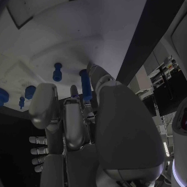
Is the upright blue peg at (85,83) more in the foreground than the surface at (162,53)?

Yep.

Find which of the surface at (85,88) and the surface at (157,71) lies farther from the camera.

The surface at (157,71).

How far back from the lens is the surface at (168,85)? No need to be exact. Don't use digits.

Five hundred eighty-three millimetres.

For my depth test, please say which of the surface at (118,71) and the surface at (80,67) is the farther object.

The surface at (118,71).

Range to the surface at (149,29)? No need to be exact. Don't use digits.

Eighty millimetres.

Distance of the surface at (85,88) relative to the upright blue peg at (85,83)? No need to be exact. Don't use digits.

Seven millimetres.

